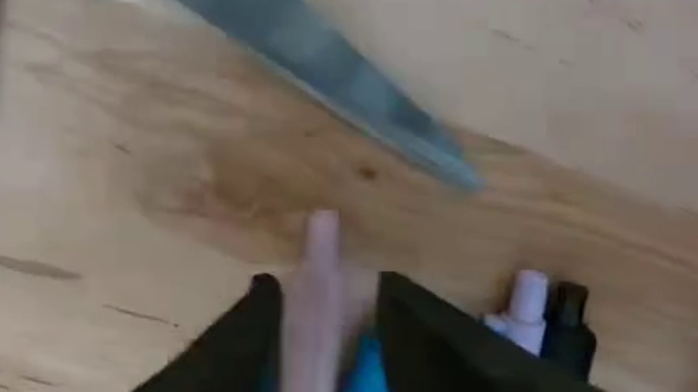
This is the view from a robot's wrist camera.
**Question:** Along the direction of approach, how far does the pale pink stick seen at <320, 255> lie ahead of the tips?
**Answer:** 0.015 m.

